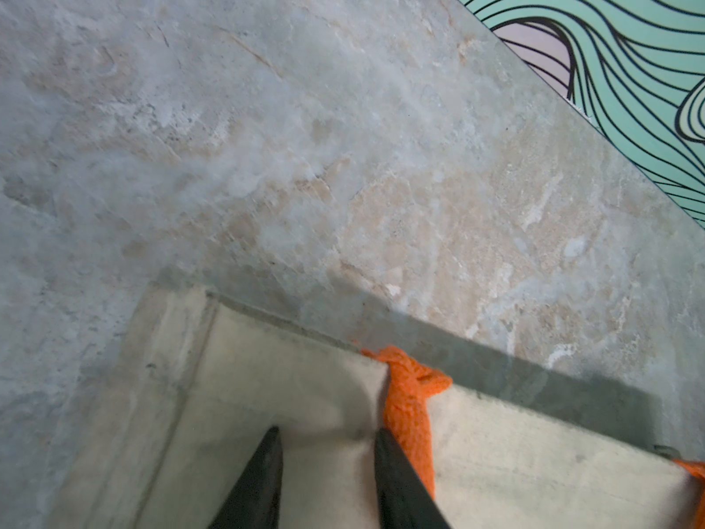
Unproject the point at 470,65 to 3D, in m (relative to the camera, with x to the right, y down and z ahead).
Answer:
(0.082, -0.131, 0.218)

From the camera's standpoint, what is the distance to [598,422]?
205 millimetres

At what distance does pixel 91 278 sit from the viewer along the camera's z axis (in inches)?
3.58

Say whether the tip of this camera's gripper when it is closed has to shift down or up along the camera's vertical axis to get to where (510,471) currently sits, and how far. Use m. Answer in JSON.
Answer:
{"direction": "down", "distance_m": 0.028}

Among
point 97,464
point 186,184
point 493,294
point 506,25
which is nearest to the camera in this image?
point 97,464

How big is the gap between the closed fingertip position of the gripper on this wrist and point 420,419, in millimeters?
30

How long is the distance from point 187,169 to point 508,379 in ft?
0.621

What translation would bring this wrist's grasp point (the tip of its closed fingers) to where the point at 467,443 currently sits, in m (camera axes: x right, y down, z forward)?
(0.051, 0.013, 0.023)

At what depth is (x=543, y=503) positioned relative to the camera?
137mm

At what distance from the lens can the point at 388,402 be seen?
9.9 centimetres

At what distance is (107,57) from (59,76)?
0.017 meters

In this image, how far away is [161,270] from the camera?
10.1 centimetres

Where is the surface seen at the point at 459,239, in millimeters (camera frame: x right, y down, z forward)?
(61, -13, 177)

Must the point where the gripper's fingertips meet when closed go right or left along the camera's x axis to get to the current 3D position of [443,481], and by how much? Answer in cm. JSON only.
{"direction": "right", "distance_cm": 4.1}

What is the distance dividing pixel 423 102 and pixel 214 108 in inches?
4.86

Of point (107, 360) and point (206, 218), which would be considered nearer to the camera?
point (107, 360)

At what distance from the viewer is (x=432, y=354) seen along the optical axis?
15.1 cm

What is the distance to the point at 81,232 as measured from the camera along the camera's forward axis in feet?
0.301

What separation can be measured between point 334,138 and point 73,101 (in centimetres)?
10.3

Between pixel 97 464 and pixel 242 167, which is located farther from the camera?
pixel 242 167

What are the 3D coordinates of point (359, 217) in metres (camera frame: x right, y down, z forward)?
(0.003, -0.021, 0.146)

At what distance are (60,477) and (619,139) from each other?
1.591ft

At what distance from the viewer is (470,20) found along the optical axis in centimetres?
23.0

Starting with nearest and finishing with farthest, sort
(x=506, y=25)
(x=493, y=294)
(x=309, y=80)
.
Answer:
(x=309, y=80), (x=493, y=294), (x=506, y=25)

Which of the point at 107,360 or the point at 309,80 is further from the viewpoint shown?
the point at 309,80

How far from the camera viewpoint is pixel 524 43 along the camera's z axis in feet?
0.895
